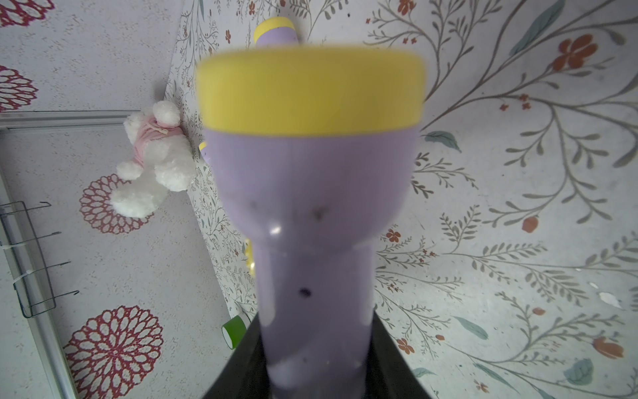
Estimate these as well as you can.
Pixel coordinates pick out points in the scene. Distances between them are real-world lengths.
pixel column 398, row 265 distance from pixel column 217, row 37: 41.6 cm
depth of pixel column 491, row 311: 18.0 cm
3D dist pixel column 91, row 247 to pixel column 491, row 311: 86.1 cm
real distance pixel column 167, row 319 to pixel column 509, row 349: 81.6 cm
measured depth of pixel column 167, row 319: 67.4 cm
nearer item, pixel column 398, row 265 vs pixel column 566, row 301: pixel column 566, row 301
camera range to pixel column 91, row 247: 60.1 cm
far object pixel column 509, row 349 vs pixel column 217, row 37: pixel column 217, row 37
